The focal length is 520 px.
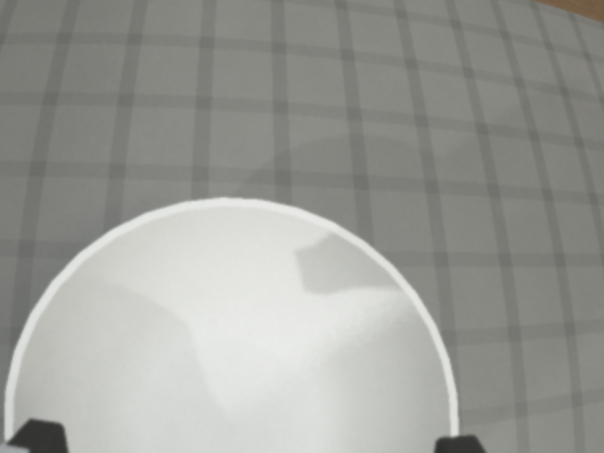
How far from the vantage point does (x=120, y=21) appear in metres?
0.24

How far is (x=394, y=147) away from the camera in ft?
0.83

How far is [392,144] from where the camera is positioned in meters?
0.25

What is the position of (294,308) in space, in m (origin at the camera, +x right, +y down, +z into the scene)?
(-0.003, 0.032, 0.203)

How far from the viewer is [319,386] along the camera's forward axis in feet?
0.66

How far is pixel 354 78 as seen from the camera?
0.26 meters

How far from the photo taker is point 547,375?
0.756 feet

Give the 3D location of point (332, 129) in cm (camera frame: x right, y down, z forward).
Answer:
(1.5, -4.6, 24.7)

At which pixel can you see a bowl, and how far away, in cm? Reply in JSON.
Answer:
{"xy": [235, 410], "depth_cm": 19.2}

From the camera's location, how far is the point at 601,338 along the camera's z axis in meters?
0.24

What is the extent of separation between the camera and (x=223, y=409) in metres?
0.19
